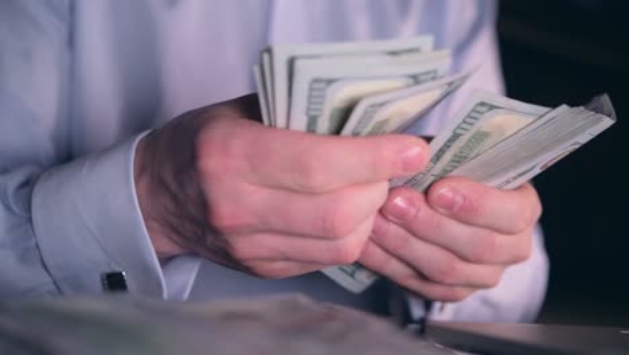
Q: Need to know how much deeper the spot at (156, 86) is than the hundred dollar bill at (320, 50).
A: ~20.1 cm
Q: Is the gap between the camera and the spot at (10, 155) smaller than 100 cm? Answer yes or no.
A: yes
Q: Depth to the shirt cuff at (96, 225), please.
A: ~60.5 cm
